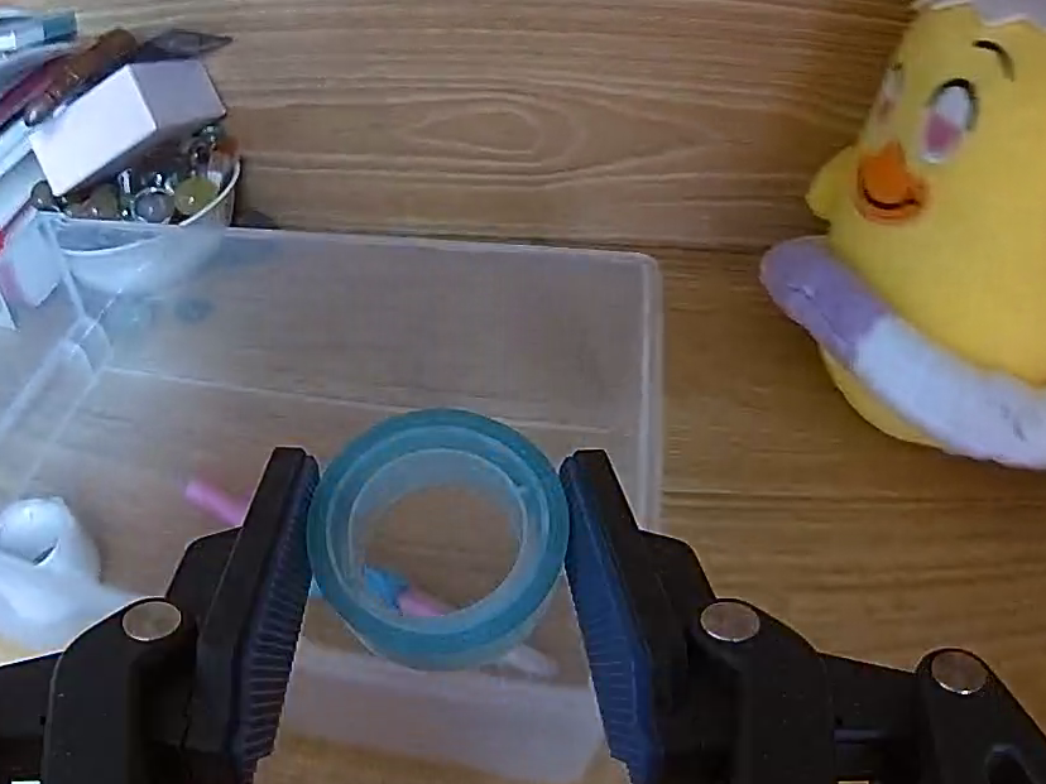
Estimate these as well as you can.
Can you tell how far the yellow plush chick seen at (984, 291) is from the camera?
Approx. 19.8 cm
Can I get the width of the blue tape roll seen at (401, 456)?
Approx. 3.7 cm
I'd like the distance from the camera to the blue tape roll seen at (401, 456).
Approx. 11.6 cm
